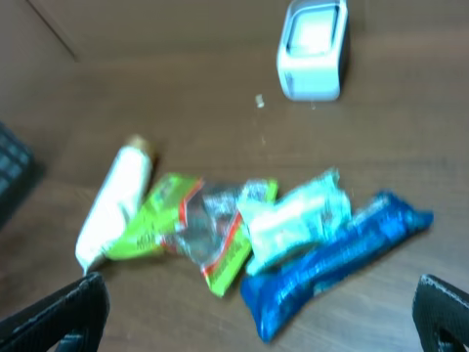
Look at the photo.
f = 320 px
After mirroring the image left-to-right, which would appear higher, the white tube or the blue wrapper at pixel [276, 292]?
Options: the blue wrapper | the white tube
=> the white tube
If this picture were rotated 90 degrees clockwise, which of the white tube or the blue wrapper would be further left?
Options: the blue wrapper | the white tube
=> the blue wrapper
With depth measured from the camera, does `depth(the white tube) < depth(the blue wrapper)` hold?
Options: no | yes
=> no
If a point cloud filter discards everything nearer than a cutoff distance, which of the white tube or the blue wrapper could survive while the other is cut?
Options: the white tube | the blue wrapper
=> the white tube
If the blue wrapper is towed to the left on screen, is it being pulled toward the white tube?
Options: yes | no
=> yes
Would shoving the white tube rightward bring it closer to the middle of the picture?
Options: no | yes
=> yes
